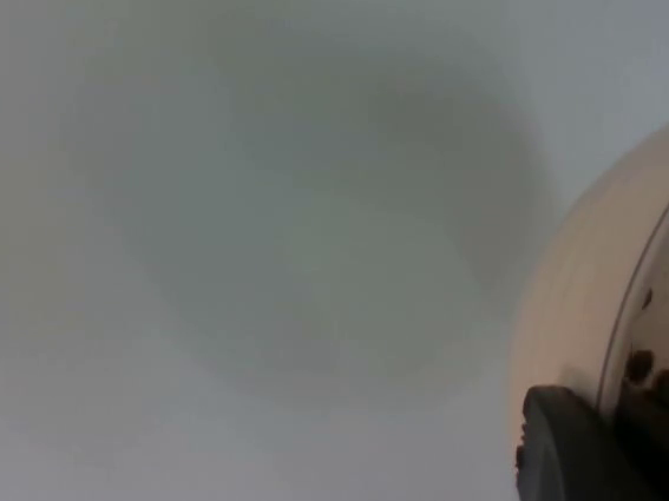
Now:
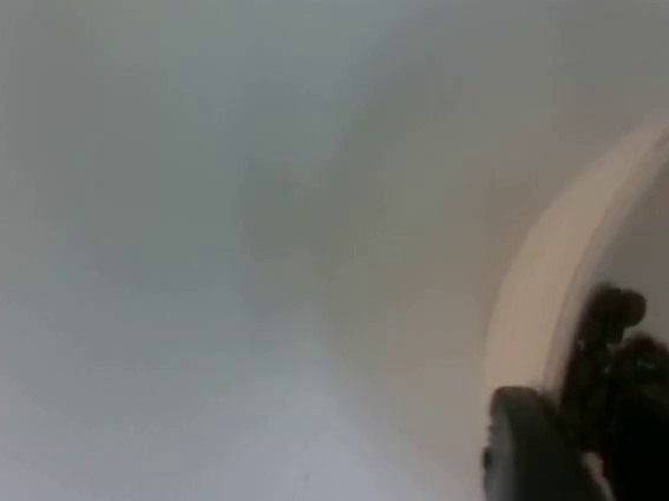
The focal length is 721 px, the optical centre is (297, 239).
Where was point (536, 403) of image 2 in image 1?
on the gripper
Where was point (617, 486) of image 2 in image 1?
on the gripper
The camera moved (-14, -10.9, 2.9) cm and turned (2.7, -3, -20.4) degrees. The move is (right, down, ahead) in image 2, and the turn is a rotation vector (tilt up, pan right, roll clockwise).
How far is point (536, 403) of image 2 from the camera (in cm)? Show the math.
Same point in image 1: it moves with the camera, so can't triangulate
Estimated depth ≈ 11.0 cm
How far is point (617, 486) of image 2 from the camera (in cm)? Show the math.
Same point in image 1: it moves with the camera, so can't triangulate
Estimated depth ≈ 11.0 cm
